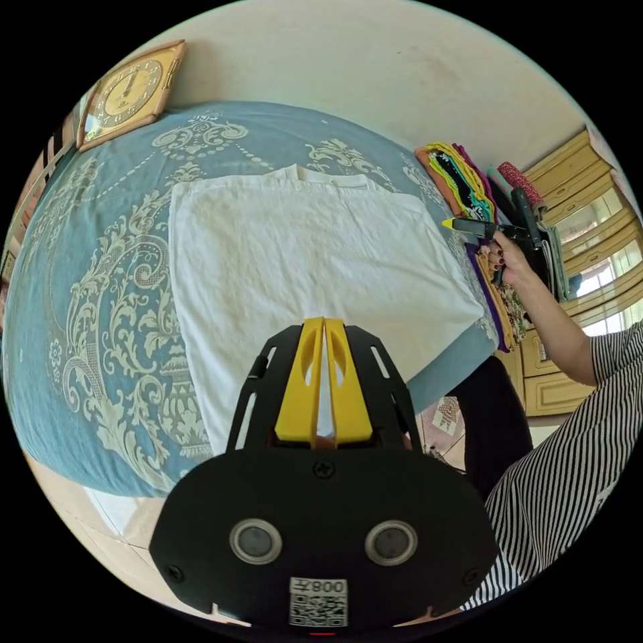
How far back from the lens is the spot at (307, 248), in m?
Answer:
0.29 meters.
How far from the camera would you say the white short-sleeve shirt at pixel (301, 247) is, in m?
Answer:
0.29 meters.
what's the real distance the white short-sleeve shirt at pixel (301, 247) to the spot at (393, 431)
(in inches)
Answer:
11 inches.
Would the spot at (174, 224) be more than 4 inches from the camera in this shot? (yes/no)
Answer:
Yes.
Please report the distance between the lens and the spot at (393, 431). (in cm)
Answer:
6 centimeters.
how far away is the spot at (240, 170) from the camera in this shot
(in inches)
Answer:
12 inches.
